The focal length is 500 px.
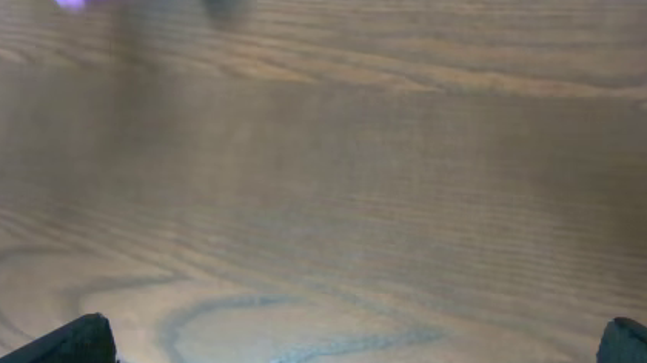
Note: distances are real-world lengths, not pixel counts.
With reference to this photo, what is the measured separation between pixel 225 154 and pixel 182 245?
0.269ft

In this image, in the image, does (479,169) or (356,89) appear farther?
(356,89)

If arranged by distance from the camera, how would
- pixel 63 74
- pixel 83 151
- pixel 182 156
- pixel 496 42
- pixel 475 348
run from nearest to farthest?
1. pixel 475 348
2. pixel 496 42
3. pixel 182 156
4. pixel 83 151
5. pixel 63 74

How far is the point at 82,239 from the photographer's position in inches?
17.08

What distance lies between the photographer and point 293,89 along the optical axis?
429mm

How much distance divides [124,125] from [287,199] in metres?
0.187

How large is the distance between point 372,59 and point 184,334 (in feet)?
0.859

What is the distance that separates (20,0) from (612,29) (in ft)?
2.048

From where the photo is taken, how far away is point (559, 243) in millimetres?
317

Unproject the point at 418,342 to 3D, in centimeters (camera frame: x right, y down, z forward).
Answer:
(6.2, 10.4, 32.0)

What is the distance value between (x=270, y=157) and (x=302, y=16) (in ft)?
0.471

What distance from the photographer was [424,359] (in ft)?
1.034

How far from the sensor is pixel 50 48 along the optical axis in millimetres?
545

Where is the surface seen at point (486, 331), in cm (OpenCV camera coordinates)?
(10.3, 9.5, 31.0)

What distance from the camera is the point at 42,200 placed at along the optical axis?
46.4 cm

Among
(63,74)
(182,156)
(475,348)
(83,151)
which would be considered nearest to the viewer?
(475,348)

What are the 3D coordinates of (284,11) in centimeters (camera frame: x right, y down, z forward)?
(-3.6, -15.9, 46.8)

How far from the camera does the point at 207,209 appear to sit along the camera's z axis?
40.8cm

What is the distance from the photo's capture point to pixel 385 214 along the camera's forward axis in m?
0.361

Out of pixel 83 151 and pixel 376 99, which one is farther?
pixel 83 151

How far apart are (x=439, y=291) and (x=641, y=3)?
26.9 cm

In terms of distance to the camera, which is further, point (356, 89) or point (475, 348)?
point (356, 89)

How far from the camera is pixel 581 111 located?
0.346 m
